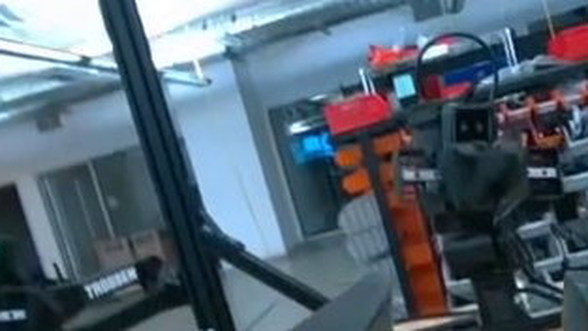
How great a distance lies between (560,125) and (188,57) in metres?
3.807

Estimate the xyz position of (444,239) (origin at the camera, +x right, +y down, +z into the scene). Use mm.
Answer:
(188, 93, 738)

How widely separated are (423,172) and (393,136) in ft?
6.417

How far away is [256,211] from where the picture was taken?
17.333ft

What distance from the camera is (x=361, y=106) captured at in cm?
263.2

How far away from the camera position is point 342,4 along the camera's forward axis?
502.7cm

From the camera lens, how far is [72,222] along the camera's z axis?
5404mm

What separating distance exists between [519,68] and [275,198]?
3.256 meters

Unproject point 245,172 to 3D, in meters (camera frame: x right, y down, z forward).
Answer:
(-0.379, 0.060, 5.318)

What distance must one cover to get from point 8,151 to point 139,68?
5167 mm

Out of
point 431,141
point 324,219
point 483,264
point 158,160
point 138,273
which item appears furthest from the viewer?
point 324,219

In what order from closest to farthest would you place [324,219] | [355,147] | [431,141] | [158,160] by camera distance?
[431,141], [158,160], [355,147], [324,219]

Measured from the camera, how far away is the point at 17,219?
5.477 m

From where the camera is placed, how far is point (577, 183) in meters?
2.112

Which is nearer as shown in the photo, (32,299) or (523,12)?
(32,299)

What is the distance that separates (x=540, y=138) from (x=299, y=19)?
3.239 metres

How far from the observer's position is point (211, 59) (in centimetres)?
541.4

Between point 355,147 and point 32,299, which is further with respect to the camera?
point 355,147

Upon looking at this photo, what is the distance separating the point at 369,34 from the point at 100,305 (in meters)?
4.472

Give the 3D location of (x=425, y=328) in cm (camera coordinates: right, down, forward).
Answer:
(17.4, 21.5, 78.1)

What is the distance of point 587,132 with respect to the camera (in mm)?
2119

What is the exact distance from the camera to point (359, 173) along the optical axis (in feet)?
8.726
